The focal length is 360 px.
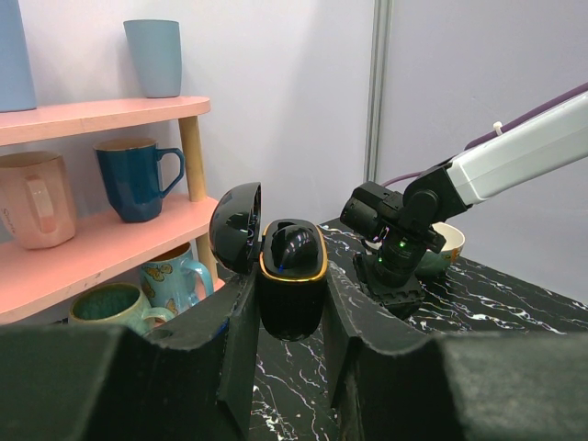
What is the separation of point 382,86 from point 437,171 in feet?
1.987

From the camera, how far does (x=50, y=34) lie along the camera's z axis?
491 mm

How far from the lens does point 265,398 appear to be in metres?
0.473

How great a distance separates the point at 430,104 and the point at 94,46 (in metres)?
0.693

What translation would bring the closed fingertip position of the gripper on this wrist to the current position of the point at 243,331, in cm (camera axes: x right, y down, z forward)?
(-1.1, 0.7, -6.2)

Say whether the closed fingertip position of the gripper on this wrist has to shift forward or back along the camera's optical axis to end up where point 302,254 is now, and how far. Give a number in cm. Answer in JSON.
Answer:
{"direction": "back", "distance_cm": 3.4}

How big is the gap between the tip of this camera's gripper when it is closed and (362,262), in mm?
420

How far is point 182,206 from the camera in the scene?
1.906 feet

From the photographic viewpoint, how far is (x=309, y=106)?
82.7cm

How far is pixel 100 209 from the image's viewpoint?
0.597m

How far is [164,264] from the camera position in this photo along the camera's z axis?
523 millimetres

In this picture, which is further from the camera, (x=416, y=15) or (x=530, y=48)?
(x=416, y=15)

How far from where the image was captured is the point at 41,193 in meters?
0.399

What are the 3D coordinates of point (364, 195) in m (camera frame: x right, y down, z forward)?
(0.092, -0.038, 0.478)

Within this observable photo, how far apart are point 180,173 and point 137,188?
64 mm

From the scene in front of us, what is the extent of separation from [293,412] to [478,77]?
0.730 meters

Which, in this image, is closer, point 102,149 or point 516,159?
point 516,159

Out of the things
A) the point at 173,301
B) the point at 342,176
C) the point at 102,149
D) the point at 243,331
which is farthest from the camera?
the point at 342,176

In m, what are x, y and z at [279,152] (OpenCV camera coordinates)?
(-0.036, -0.164, 0.816)

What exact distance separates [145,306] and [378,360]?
1.652ft

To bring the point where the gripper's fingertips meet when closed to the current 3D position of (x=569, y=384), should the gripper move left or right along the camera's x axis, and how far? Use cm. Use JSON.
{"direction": "right", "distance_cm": 2.6}

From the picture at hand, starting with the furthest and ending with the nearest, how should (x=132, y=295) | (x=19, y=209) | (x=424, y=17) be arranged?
(x=424, y=17)
(x=132, y=295)
(x=19, y=209)

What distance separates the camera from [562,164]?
34.0cm

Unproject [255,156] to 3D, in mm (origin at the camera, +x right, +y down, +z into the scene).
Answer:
(-86, -146, 777)

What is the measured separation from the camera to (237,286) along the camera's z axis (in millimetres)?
110

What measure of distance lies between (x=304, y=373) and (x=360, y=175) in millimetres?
658
